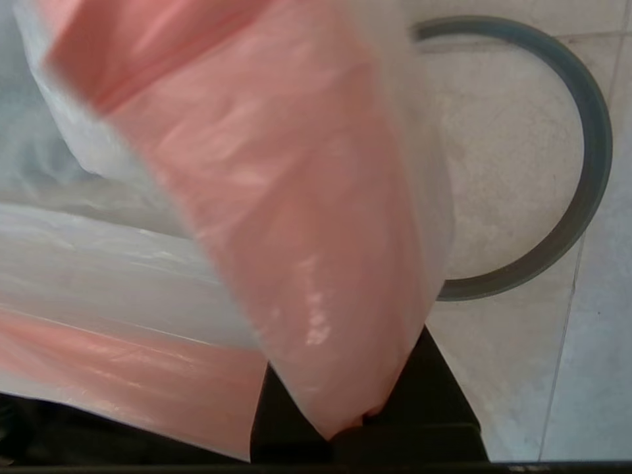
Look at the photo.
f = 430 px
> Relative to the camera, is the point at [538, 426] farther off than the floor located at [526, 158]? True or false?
True.
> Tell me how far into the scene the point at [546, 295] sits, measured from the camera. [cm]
39.9 centimeters.
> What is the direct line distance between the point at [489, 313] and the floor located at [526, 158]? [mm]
155 millimeters.
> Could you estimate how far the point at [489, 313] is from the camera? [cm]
41.7 centimeters.
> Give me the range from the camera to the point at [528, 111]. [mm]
336 millimeters.
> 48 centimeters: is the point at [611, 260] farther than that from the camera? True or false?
False.
